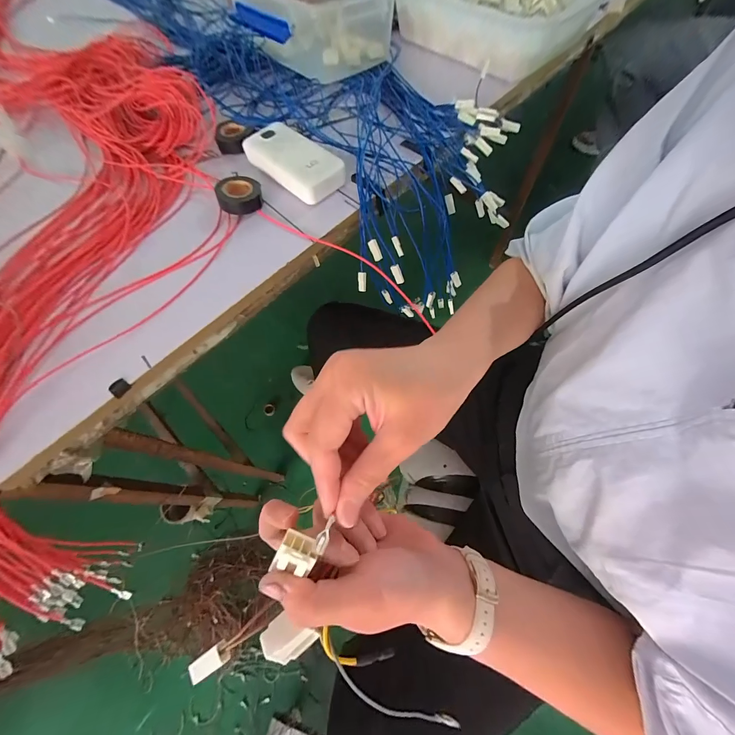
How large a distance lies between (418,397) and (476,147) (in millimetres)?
439

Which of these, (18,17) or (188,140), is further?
(18,17)

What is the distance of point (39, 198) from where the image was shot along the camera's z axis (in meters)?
0.43

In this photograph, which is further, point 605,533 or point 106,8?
point 106,8

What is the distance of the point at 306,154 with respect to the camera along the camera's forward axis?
39.3 cm

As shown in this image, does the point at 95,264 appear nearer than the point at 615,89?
Yes

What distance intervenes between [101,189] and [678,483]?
67.0 cm

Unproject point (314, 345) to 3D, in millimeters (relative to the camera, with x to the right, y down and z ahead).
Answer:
(-121, -51, 715)

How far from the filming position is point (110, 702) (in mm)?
795

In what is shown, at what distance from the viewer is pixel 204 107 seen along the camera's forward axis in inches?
18.14

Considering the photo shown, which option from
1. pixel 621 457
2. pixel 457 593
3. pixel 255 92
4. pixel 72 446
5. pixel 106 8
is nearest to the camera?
pixel 457 593

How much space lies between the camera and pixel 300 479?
1046 millimetres

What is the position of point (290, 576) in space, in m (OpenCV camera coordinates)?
(-0.041, 0.111, 0.166)

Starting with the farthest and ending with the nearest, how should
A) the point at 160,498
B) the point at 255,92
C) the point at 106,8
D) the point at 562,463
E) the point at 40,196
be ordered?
the point at 106,8
the point at 160,498
the point at 255,92
the point at 40,196
the point at 562,463

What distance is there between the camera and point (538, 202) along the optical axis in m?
1.60

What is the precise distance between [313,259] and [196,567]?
0.95m

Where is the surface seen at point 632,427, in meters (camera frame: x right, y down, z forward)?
(0.184, 0.042, 0.218)

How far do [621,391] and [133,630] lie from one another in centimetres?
82.5

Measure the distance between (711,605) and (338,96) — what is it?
683 millimetres

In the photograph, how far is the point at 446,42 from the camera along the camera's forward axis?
51.6cm

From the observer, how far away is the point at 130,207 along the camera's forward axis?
1.336 ft

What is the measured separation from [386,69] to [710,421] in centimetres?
61.1

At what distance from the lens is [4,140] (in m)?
0.46
